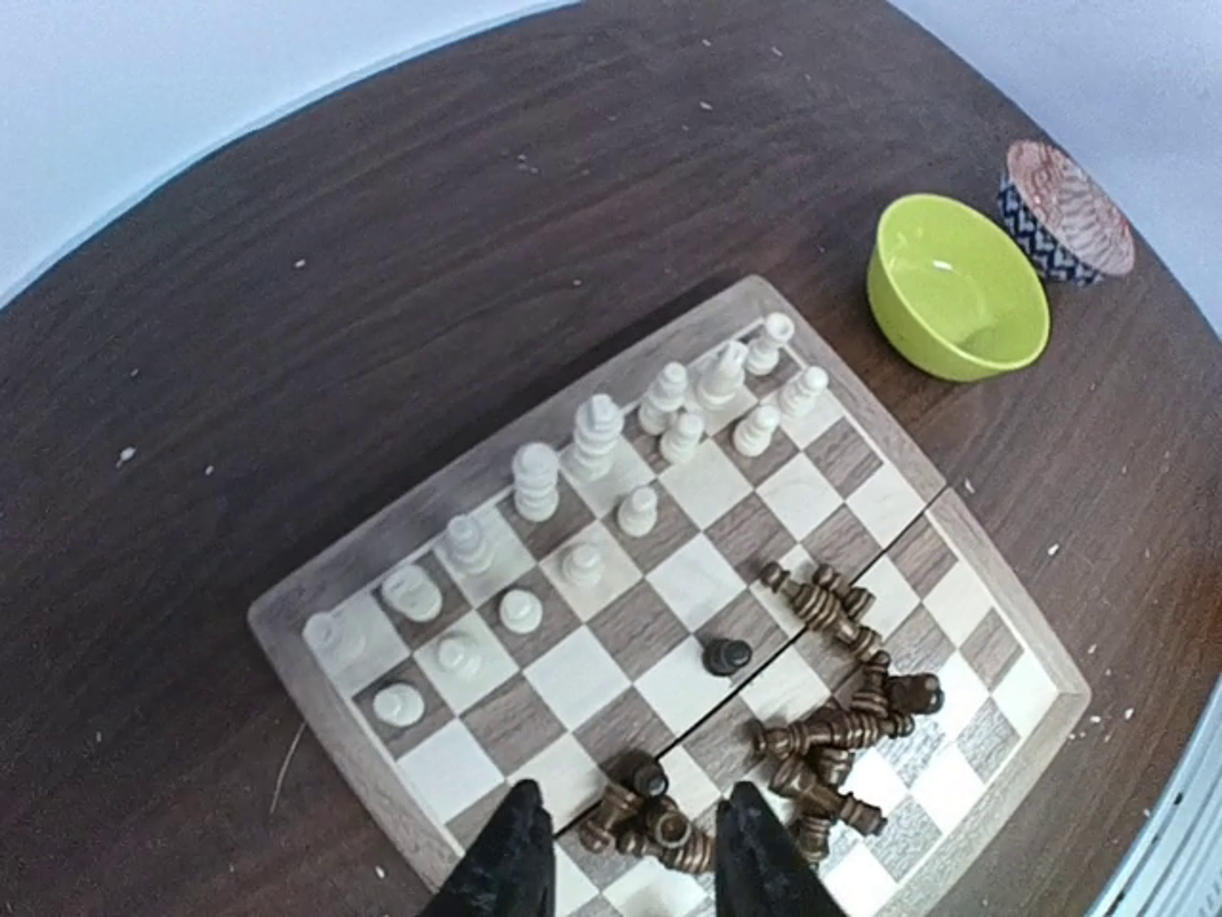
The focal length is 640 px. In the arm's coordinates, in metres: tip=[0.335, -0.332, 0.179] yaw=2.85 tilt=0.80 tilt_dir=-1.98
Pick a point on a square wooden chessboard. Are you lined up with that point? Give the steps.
Square wooden chessboard: at (608, 679)
Spot straight below the gripper: (588, 753)
Error right in the image ≈ 0.007 m
Error up in the image ≈ 0.029 m
Image right, in the arm's axes = (cos(yaw), sin(yaw)) = (cos(2.85), sin(2.85)) = (-0.958, 0.287)
Image up, in the arm's axes = (-sin(yaw), cos(yaw)) = (-0.287, -0.958)
Move = error right × image right + error up × image up = 0.007 × (-0.958, 0.287) + 0.029 × (-0.287, -0.958) = (-0.015, -0.026) m
New position = tip + move = (0.335, -0.332) + (-0.015, -0.026) = (0.320, -0.358) m
Length of the move = √((-0.015)² + (-0.026)²) = 0.030 m
Lined up (within 0.02 m)? 0.030 ≥ 0.02, so no
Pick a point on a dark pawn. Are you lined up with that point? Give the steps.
Dark pawn: at (728, 658)
Spot straight below the gripper: (588, 753)
Error right in the image ≈ 0.049 m
Error up in the image ≈ 0.036 m
Image right, in the arm's axes = (cos(yaw), sin(yaw)) = (cos(2.85), sin(2.85)) = (-0.958, 0.287)
Image up, in the arm's axes = (-sin(yaw), cos(yaw)) = (-0.287, -0.958)
Move = error right × image right + error up × image up = 0.049 × (-0.958, 0.287) + 0.036 × (-0.287, -0.958) = (-0.057, -0.020) m
New position = tip + move = (0.335, -0.332) + (-0.057, -0.020) = (0.278, -0.352) m
Length of the move = √((-0.057)² + (-0.020)²) = 0.060 m
Lined up (within 0.02 m)? 0.060 ≥ 0.02, so no
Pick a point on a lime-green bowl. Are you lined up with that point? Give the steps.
Lime-green bowl: at (951, 287)
Spot straight below the gripper: (588, 753)
Error right in the image ≈ 0.212 m
Error up in the image ≈ 0.247 m
Image right, in the arm's axes = (cos(yaw), sin(yaw)) = (cos(2.85), sin(2.85)) = (-0.958, 0.287)
Image up, in the arm's axes = (-sin(yaw), cos(yaw)) = (-0.287, -0.958)
Move = error right × image right + error up × image up = 0.212 × (-0.958, 0.287) + 0.247 × (-0.287, -0.958) = (-0.274, -0.176) m
New position = tip + move = (0.335, -0.332) + (-0.274, -0.176) = (0.061, -0.508) m
Length of the move = √((-0.274)² + (-0.176)²) = 0.326 m
Lined up (within 0.02 m)? 0.326 ≥ 0.02, so no
